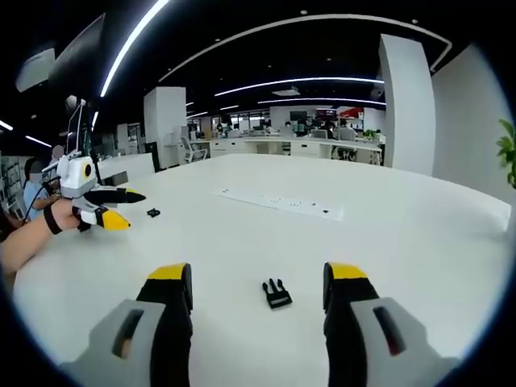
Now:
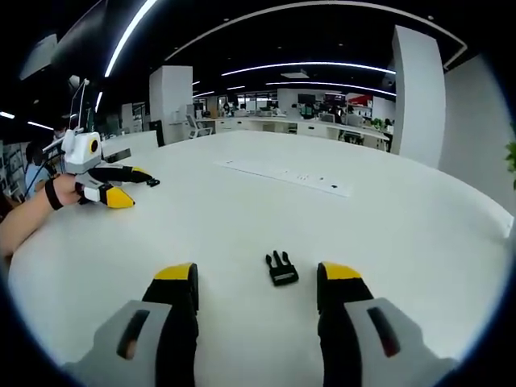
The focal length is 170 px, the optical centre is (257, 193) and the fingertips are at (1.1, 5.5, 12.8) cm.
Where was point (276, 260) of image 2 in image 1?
[272, 287]
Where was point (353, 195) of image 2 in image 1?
[345, 218]
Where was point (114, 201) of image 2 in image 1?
[111, 223]
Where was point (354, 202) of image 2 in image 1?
[345, 225]
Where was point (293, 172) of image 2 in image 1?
[287, 199]
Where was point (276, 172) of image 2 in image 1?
[270, 200]
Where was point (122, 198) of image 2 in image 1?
[117, 221]
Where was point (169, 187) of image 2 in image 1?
[166, 215]
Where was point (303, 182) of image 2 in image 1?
[296, 209]
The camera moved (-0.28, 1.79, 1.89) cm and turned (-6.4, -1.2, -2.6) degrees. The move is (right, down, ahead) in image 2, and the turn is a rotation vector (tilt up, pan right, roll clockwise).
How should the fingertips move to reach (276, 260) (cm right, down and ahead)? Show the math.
Match in image 1: (272, 287)
Lens distortion: too large to triangulate
Estimated depth: about 13.2 cm
Right of the camera: about 1.6 cm
Down from the camera: about 5.6 cm
Offset = (right, down, depth) - fingertips = (1.6, 5.6, 13.2) - (1.1, 5.5, 12.8) = (0.5, 0.1, 0.4) cm
Between the fingers? yes
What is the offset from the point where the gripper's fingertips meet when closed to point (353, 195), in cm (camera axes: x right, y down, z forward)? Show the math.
Match in image 1: (345, 218)
Lens distortion: too large to triangulate
Estimated depth: about 25.9 cm
Right of the camera: about 16.6 cm
Down from the camera: about 0.4 cm
Offset = (right, down, depth) - fingertips = (16.6, 0.4, 25.9) - (1.1, 5.5, 12.8) = (15.5, -5.1, 13.1) cm
Between the fingers? no
